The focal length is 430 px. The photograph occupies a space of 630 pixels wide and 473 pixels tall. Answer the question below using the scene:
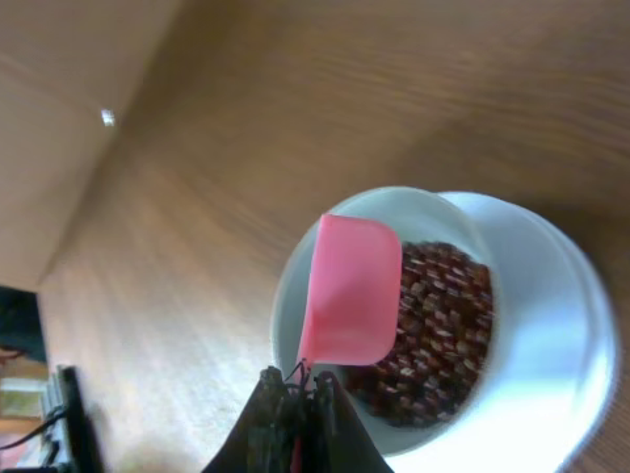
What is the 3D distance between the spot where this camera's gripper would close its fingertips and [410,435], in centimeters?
12.0

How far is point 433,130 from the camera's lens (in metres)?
0.307

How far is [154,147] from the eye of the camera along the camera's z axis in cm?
67.3

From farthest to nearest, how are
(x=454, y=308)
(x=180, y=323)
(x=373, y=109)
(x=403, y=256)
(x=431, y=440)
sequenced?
(x=180, y=323), (x=373, y=109), (x=403, y=256), (x=454, y=308), (x=431, y=440)

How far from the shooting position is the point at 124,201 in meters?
0.691

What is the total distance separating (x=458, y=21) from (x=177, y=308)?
38.5cm

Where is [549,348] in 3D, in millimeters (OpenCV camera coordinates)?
(99, 47, 180)

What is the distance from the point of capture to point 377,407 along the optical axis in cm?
21.3

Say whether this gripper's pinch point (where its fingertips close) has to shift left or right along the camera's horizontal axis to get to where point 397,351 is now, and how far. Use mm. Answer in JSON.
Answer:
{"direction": "right", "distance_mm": 43}

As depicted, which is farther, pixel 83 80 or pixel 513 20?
pixel 83 80

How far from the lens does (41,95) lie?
0.768 m

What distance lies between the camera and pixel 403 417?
20.2 cm

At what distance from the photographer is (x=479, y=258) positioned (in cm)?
20.4

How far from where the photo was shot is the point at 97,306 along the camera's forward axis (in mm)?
630

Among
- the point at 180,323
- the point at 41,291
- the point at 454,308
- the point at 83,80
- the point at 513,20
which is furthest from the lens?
the point at 41,291

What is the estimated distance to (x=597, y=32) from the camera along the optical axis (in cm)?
24.9

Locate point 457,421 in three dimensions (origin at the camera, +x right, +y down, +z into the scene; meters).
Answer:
(0.050, 0.065, 0.151)

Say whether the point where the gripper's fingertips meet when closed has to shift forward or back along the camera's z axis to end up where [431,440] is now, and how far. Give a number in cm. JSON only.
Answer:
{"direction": "forward", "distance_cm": 5.7}

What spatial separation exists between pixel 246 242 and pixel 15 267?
0.695 m

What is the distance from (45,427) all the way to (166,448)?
242 millimetres

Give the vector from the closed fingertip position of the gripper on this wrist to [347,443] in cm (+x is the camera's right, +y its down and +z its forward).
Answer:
(0.7, -0.4, -3.2)

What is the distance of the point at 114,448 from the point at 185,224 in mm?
266

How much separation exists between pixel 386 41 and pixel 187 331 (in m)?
0.341

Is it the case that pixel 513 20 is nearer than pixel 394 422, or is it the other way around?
pixel 394 422

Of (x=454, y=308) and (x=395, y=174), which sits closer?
(x=454, y=308)

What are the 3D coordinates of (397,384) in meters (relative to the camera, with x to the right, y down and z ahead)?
(0.040, 0.072, 0.209)

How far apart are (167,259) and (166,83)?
0.374 meters
